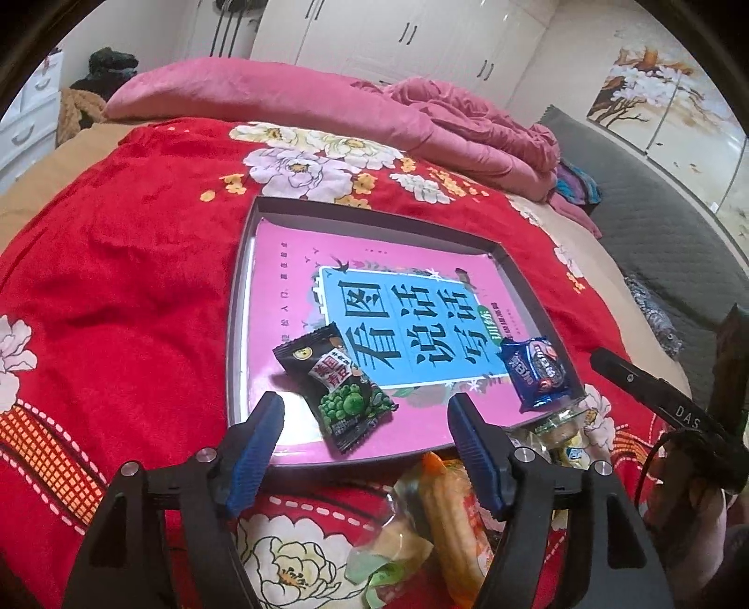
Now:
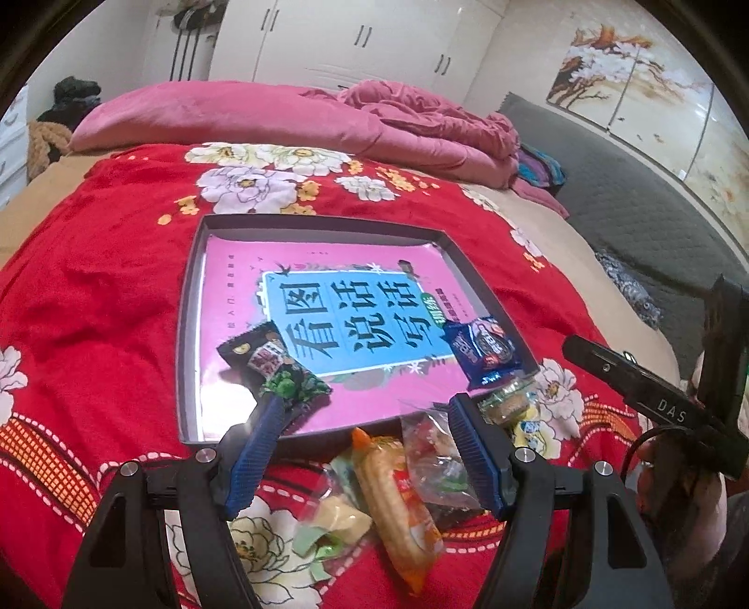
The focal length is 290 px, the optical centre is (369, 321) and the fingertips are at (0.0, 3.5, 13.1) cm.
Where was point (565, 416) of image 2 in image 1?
[600, 443]
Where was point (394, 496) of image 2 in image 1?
[465, 525]
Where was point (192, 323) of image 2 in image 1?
[241, 316]
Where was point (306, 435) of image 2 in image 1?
[378, 459]
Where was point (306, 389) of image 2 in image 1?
[373, 405]
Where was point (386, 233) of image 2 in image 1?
[444, 238]
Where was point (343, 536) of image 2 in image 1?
[404, 564]
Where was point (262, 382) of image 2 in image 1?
[324, 393]
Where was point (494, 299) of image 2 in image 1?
[547, 319]
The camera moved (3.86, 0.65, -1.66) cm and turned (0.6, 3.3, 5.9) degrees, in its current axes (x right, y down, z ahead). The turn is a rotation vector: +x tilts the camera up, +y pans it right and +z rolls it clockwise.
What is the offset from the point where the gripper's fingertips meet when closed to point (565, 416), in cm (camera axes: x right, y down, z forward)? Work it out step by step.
In image 1: (600, 443)
Lens distortion: too large to triangulate
Depth ≈ 24.5 cm
Right of the camera ≈ 20.9 cm
Down from the camera ≈ 10.1 cm
From the fingertips = (right, down, depth) − fingertips = (20.9, 10.1, 24.5) − (0.0, 3.5, 13.1) = (20.9, 6.6, 11.4) cm
Between the fingers? no
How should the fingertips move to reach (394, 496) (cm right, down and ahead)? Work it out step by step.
In image 1: (465, 525)
Lens distortion: too large to triangulate
Depth ≈ 13.2 cm
Right of the camera ≈ 1.4 cm
Down from the camera ≈ 9.2 cm
From the fingertips = (right, down, depth) − fingertips = (1.4, 9.2, 13.2) − (0.0, 3.5, 13.1) = (1.4, 5.7, 0.1) cm
Between the fingers? no
